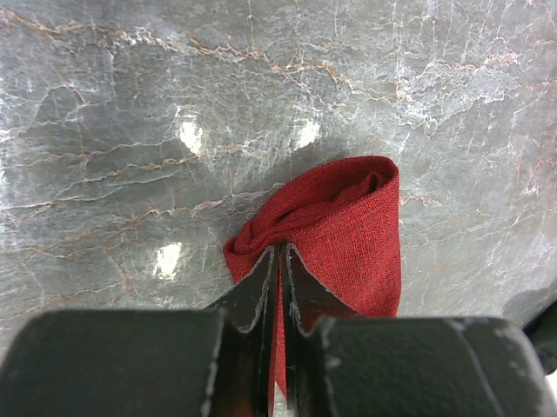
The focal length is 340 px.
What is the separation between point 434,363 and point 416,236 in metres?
0.214

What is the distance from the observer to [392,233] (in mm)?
169

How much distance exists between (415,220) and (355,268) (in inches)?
3.18

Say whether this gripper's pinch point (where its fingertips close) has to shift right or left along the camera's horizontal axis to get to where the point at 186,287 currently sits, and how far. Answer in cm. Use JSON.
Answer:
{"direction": "left", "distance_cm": 4.2}

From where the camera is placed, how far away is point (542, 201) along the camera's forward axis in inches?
12.37

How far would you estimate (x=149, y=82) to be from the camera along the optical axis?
111 millimetres

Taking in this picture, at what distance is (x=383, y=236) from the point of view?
6.50 inches

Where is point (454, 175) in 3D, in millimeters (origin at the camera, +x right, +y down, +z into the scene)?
(112, -22, 223)

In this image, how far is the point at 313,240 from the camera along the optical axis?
14.8cm

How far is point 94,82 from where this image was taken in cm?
10.4

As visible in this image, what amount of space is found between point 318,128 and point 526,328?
49.6 cm

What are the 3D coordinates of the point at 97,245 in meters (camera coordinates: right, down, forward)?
(-0.069, 0.013, 0.126)

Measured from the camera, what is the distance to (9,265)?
11.4 centimetres

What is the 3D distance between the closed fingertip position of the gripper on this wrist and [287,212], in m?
0.018

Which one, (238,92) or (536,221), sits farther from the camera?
(536,221)

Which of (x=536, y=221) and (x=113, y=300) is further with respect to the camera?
(x=536, y=221)

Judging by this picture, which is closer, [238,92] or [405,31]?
[238,92]

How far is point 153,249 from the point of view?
138 millimetres

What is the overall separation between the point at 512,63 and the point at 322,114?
139 mm

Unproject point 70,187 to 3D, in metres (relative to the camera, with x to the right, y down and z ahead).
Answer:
(-0.071, -0.008, 0.113)

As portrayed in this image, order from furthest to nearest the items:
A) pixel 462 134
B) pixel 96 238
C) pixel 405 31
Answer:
pixel 462 134, pixel 405 31, pixel 96 238

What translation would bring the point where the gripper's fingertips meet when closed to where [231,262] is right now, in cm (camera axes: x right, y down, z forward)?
(-2.2, 0.5, 0.2)

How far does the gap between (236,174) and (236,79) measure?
3.7 centimetres

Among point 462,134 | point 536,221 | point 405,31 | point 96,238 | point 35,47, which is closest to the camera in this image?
point 35,47

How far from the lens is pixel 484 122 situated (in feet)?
0.702

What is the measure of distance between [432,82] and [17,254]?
0.196 meters

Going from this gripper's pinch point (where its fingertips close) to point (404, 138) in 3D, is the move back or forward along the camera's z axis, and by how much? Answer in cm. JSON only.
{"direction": "forward", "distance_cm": 3.4}
